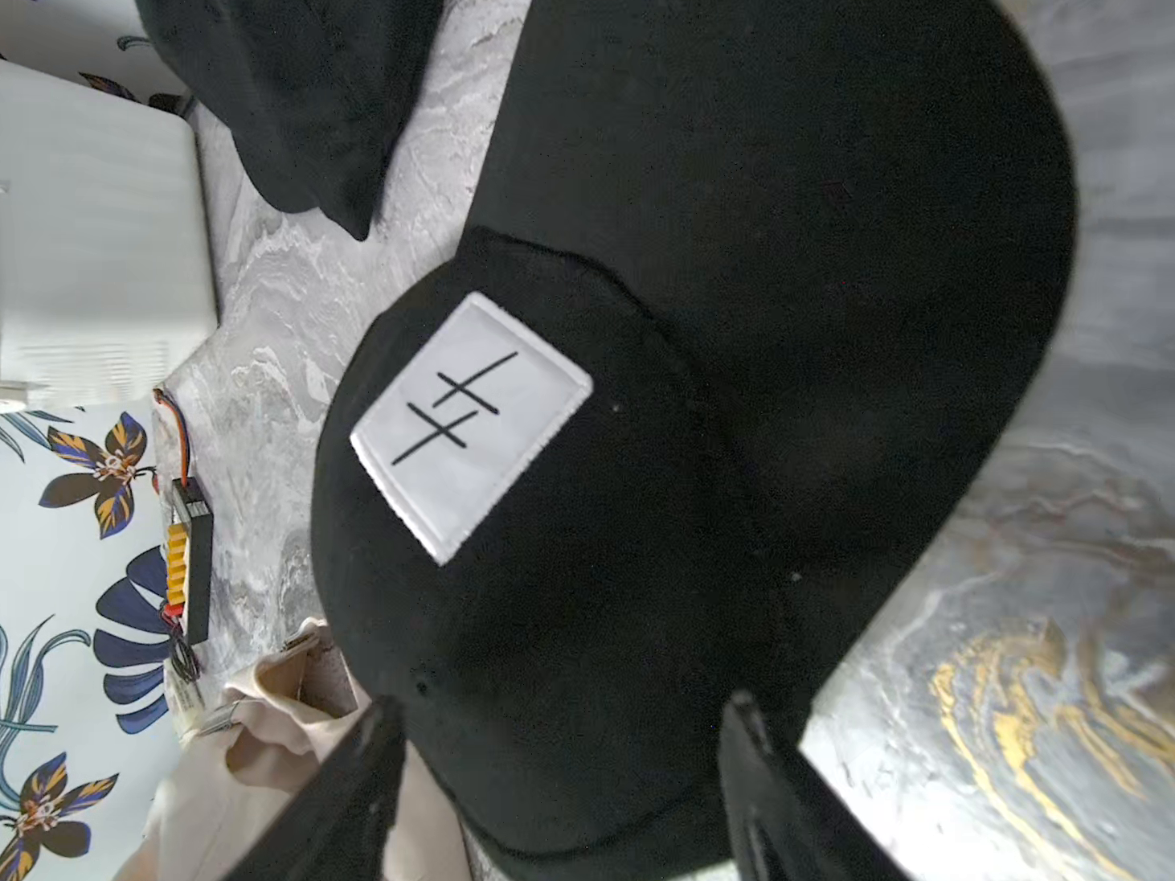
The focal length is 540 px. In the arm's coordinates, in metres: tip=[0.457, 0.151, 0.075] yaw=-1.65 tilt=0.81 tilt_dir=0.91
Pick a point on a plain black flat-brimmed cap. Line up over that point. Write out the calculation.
Plain black flat-brimmed cap: pixel (667, 421)
Going straight down, the gripper lands at: (733, 612)
Error right in the picture ≈ -0.001 m
Error up in the picture ≈ 0.049 m
Picture right, in the arm's axes = (cos(yaw), sin(yaw)) = (cos(-1.65), sin(-1.65)) = (-0.079, -0.997)
Picture up, in the arm's axes = (-sin(yaw), cos(yaw)) = (0.997, -0.079)
Move = error right · picture right + error up · picture up = -0.001 · (-0.079, -0.997) + 0.049 · (0.997, -0.079) = (0.049, -0.003) m
Goal = tip + move = (0.457, 0.151) + (0.049, -0.003) = (0.506, 0.148) m
Distance to move = √(0.049² + (-0.003)²) = 0.049 m
Already lined up (within 0.02 m)? 0.049 ≥ 0.02, so no
